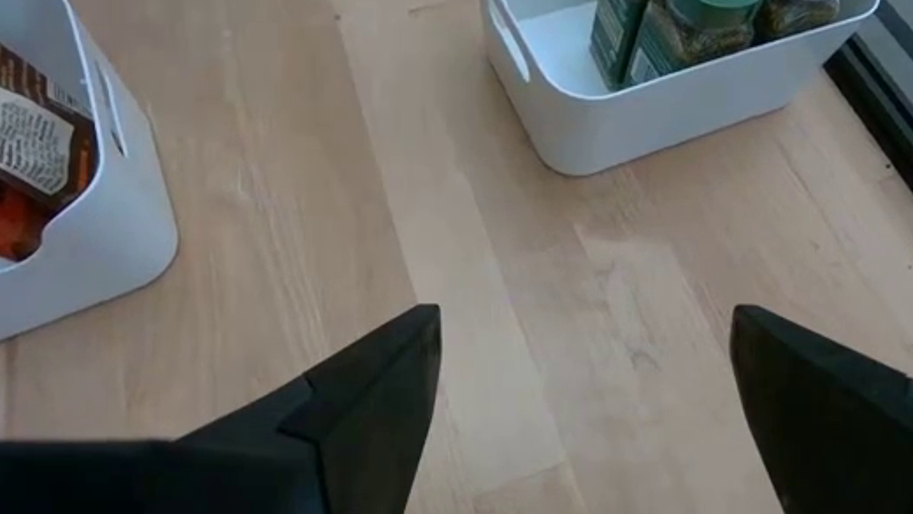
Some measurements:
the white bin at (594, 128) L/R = right
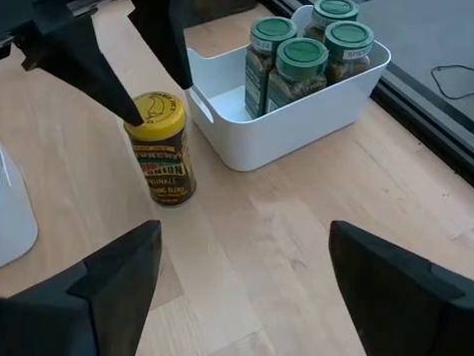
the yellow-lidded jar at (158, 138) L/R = left
